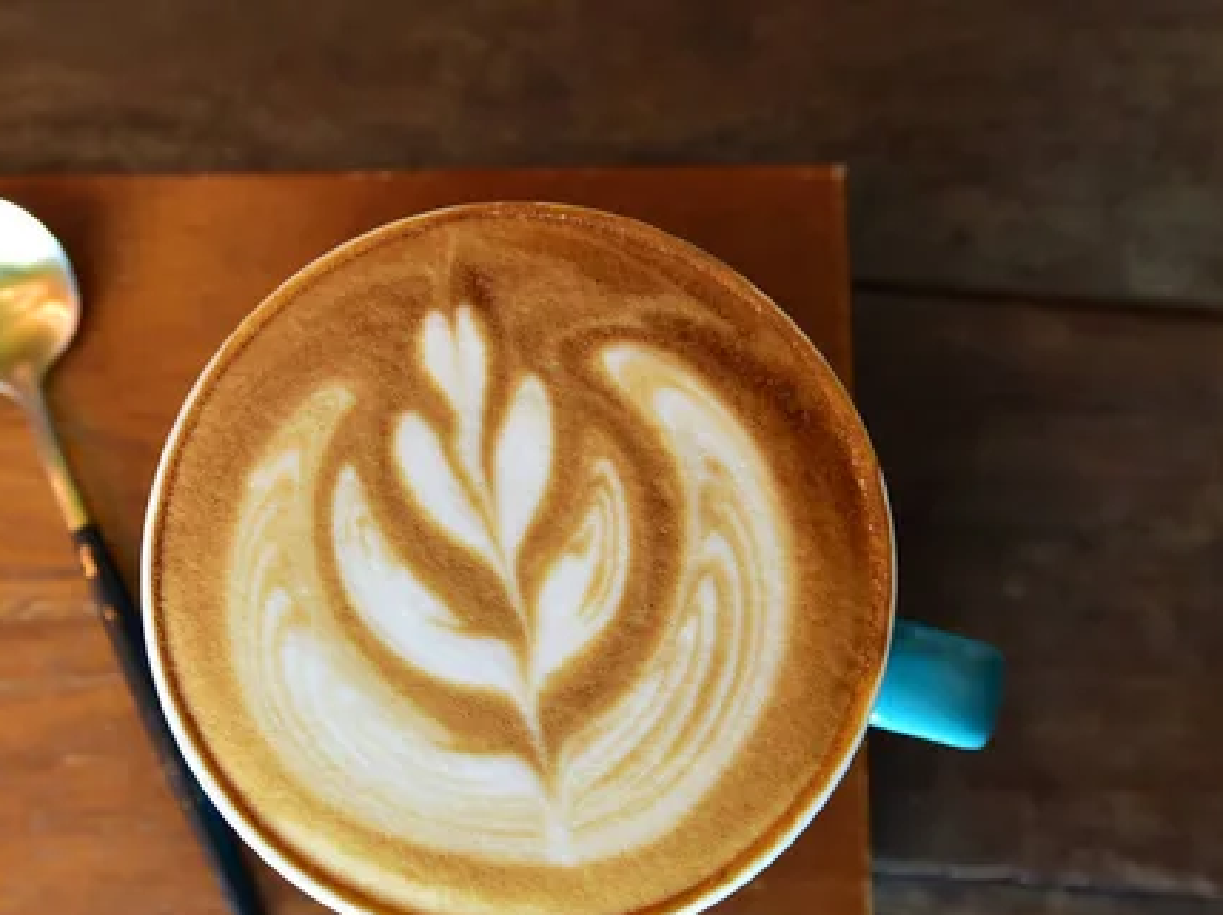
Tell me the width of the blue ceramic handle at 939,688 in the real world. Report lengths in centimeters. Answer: 1.5 centimetres
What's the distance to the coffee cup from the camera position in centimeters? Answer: 29.7 centimetres
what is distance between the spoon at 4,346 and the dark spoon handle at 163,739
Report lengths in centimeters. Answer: 6.6 centimetres
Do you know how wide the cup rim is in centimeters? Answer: 10.2 centimetres
